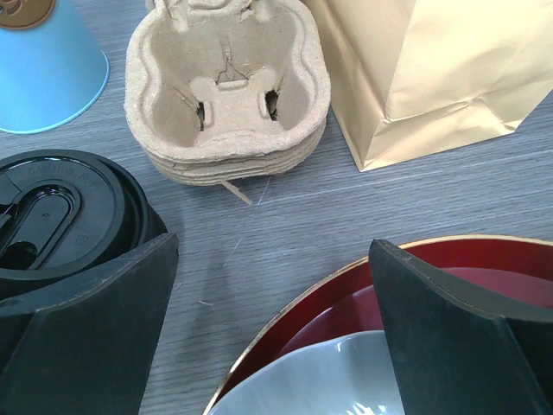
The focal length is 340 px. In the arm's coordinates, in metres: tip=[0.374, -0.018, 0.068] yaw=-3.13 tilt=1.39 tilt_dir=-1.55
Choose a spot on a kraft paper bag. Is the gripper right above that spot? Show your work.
Kraft paper bag: pixel (433, 75)
Going straight down, the gripper lands at: (279, 283)
Gap right in the image ≈ 0.076 m
Gap up in the image ≈ 0.070 m
Image right, in the arm's axes = (cos(yaw), sin(yaw)) = (cos(-3.13), sin(-3.13)) = (-1.000, -0.012)
Image up, in the arm's axes = (-sin(yaw), cos(yaw)) = (0.012, -1.000)
Move = gap right × image right + gap up × image up = 0.076 × (-1.000, -0.012) + 0.070 × (0.012, -1.000) = (-0.075, -0.071) m
Goal = tip + move = (0.374, -0.018) + (-0.075, -0.071) = (0.299, -0.089) m
Length of the move = √((-0.075)² + (-0.071)²) = 0.103 m
Lined up (within 0.02 m)? 0.103 ≥ 0.02, so no
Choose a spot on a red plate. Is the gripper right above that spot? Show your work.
Red plate: pixel (513, 267)
Going straight down, the gripper lands at: (279, 283)
Gap right in the image ≈ 0.129 m
Gap up in the image ≈ 0.005 m
Image right, in the arm's axes = (cos(yaw), sin(yaw)) = (cos(-3.13), sin(-3.13)) = (-1.000, -0.012)
Image up, in the arm's axes = (-sin(yaw), cos(yaw)) = (0.012, -1.000)
Move = gap right × image right + gap up × image up = 0.129 × (-1.000, -0.012) + 0.005 × (0.012, -1.000) = (-0.129, -0.007) m
Goal = tip + move = (0.374, -0.018) + (-0.129, -0.007) = (0.245, -0.025) m
Length of the move = √((-0.129)² + (-0.007)²) = 0.129 m
Lined up (within 0.02 m)? 0.129 ≥ 0.02, so no
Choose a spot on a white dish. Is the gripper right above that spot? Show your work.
White dish: pixel (339, 376)
Going straight down, the gripper lands at: (279, 283)
Gap right in the image ≈ 0.026 m
Gap up in the image ≈ -0.050 m
Image right, in the arm's axes = (cos(yaw), sin(yaw)) = (cos(-3.13), sin(-3.13)) = (-1.000, -0.012)
Image up, in the arm's axes = (-sin(yaw), cos(yaw)) = (0.012, -1.000)
Move = gap right × image right + gap up × image up = 0.026 × (-1.000, -0.012) + (-0.050) × (0.012, -1.000) = (-0.027, 0.050) m
Goal = tip + move = (0.374, -0.018) + (-0.027, 0.050) = (0.347, 0.032) m
Length of the move = √((-0.027)² + 0.050²) = 0.057 m
Lined up (within 0.02 m)? 0.057 ≥ 0.02, so no
